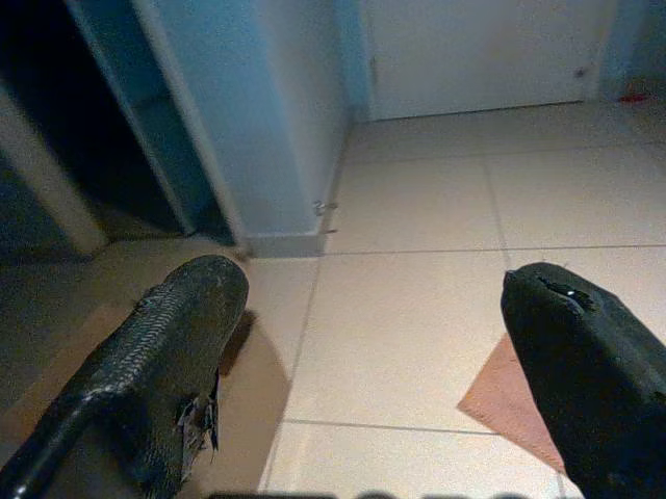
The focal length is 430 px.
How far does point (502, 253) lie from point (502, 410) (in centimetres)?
43.7

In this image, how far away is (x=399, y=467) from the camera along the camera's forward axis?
82.4cm

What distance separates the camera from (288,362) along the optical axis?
1.02 meters

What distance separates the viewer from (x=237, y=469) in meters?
0.76

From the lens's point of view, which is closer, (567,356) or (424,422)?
(567,356)

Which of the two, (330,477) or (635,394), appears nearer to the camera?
(635,394)

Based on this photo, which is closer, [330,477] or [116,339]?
[116,339]

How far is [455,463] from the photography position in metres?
0.81

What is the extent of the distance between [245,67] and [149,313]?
3.115ft

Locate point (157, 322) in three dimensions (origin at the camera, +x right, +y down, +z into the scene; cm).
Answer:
(-2.8, 1.2, 6.7)

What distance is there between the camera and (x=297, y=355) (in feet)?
3.38

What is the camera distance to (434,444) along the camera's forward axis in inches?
33.14

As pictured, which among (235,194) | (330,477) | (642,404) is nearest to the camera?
(642,404)

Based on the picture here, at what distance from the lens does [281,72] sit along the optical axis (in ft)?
3.17

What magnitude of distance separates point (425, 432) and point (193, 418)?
2.911ft

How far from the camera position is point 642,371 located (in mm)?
61

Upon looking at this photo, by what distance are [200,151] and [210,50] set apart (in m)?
0.24

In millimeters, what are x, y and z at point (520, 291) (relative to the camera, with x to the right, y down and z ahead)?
(39, 9, 88)

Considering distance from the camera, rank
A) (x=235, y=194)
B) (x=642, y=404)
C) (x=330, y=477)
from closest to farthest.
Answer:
(x=642, y=404), (x=330, y=477), (x=235, y=194)

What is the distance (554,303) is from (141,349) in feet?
0.23

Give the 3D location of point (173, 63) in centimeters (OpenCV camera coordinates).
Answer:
(-35.7, -40.5, 92.3)

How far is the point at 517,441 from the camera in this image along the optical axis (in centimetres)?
82.2

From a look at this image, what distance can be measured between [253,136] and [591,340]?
1020 millimetres
